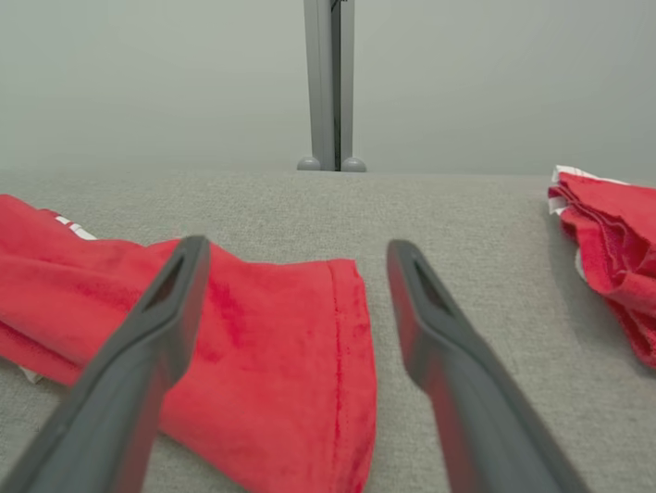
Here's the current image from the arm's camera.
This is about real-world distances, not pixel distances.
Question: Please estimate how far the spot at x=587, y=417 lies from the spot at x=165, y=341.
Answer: around 19.3 cm

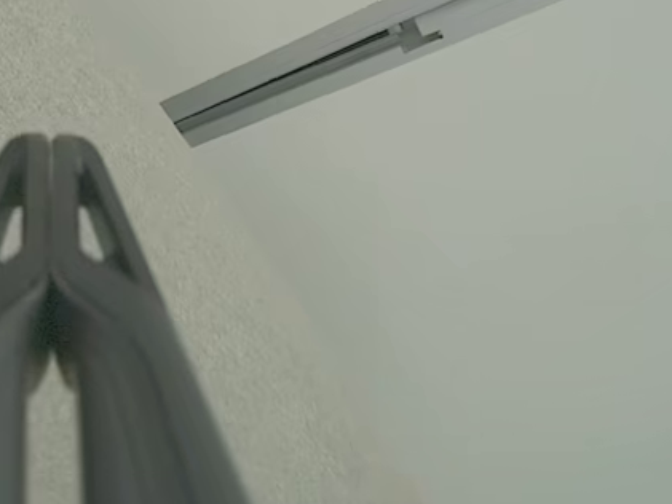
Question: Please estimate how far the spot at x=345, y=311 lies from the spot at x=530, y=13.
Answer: around 38.9 cm

